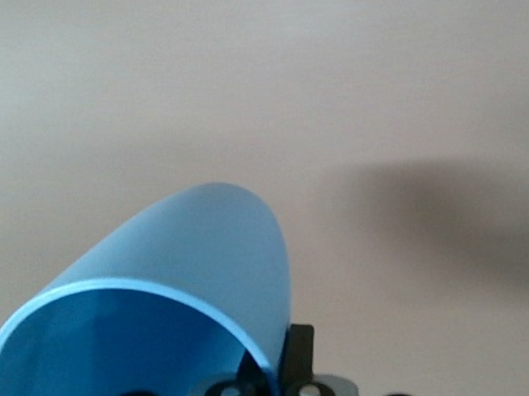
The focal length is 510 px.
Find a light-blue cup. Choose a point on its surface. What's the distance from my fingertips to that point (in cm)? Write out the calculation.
Where the fingertips would meet: pixel (285, 355), depth ≈ 16.4 cm
Light-blue cup: pixel (159, 312), depth ≈ 20.3 cm
Forward = object depth - fingertip depth = 20.3 - 16.4 = 3.9 cm
Right of the fingertips ≈ -5.3 cm
Down from the fingertips ≈ -0.3 cm
Straight-line distance = sqrt(forward^2 + right^2 + down^2) = sqrt(3.9^2 + (-5.3)^2 + (-0.3)^2) = 6.6 cm
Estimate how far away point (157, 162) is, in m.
0.402
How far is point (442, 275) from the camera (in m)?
0.340
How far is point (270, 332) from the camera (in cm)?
13.6
